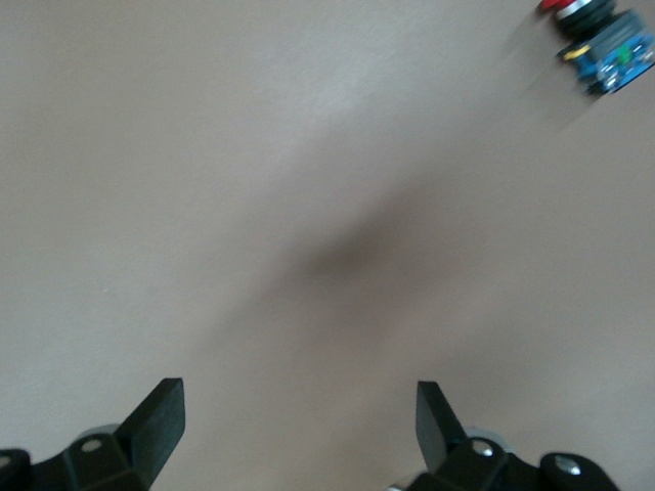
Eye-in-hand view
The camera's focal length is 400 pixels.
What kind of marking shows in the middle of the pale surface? A blurry dark smudge or shadow
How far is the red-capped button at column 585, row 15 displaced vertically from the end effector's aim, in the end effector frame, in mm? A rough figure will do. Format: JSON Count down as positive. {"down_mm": -197}
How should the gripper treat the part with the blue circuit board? Hold it gently by its edges or sturdy housing, and avoid pressing on the exposed electronics.
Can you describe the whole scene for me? The view looks onto a mostly empty, pale greyish-beige surface with a soft dark patch in the middle. Two black gripper fingers reach in from the bottom corners. At the top right, partly cut off, is a small device with a red top, a black round body and a blue circuit board.
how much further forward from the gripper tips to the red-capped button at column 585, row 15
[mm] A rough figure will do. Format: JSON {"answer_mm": 111}
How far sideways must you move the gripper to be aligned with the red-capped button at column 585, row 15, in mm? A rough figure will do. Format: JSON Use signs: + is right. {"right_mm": 177}
